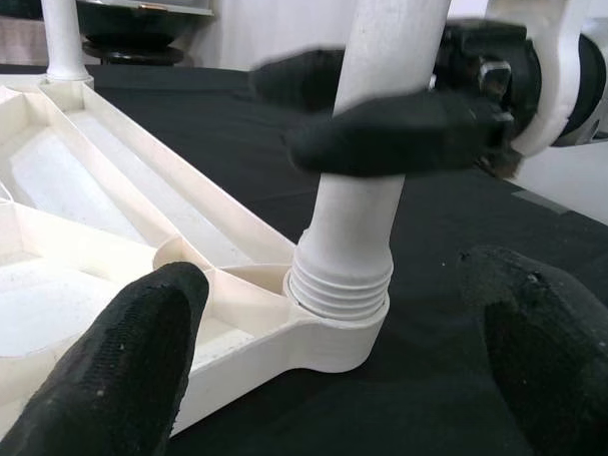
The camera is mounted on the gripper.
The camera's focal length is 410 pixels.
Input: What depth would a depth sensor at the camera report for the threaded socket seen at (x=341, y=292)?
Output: Maybe 18.8 cm.
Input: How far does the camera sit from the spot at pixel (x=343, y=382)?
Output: Depth: 20.9 cm.
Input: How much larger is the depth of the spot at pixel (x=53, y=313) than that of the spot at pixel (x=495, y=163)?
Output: Around 6.5 cm deeper.
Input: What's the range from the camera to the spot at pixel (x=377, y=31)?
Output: It's 14.0 cm away.
